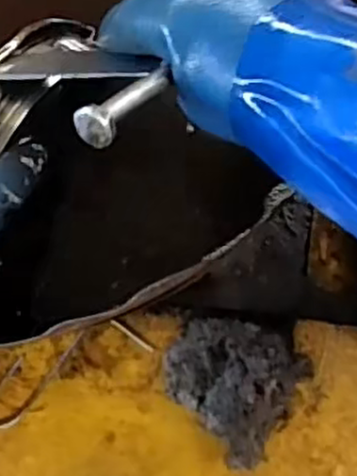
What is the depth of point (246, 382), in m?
0.761
